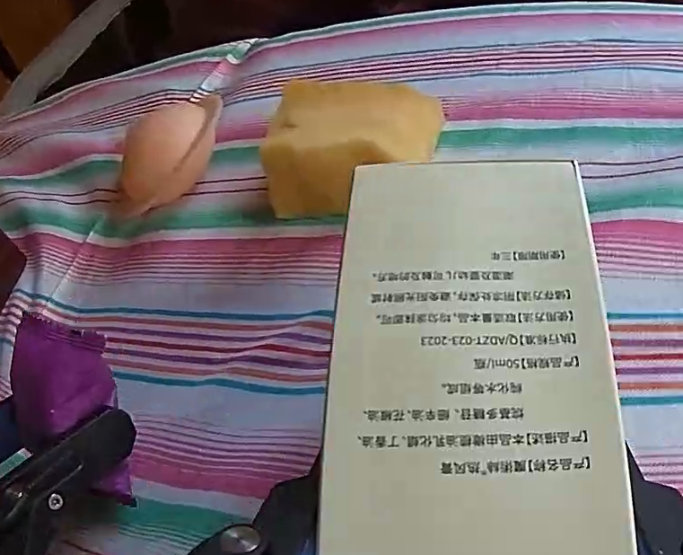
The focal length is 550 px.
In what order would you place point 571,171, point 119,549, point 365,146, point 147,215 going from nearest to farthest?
point 571,171, point 119,549, point 365,146, point 147,215

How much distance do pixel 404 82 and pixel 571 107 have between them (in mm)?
92

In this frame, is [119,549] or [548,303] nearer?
[548,303]

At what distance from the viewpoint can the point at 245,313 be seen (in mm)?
214

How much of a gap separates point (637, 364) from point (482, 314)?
9.0 centimetres

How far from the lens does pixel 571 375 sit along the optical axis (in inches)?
3.37

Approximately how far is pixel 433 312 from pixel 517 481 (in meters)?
0.033

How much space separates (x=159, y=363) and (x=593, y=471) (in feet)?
0.580

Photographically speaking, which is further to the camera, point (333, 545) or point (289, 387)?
point (289, 387)

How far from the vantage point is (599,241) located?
18.4 cm

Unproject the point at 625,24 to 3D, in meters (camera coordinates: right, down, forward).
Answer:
(0.156, -0.150, 0.265)

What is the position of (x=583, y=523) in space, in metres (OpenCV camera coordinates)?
(0.035, 0.038, 0.072)

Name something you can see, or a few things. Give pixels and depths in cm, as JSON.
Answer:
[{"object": "pale printed carton", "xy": [472, 397], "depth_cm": 8.7}]

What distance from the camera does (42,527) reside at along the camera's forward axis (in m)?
0.131

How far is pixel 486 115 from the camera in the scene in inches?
9.70

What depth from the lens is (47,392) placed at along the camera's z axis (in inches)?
6.05

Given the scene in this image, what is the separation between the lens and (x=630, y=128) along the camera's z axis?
0.214 metres

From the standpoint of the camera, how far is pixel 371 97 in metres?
0.226
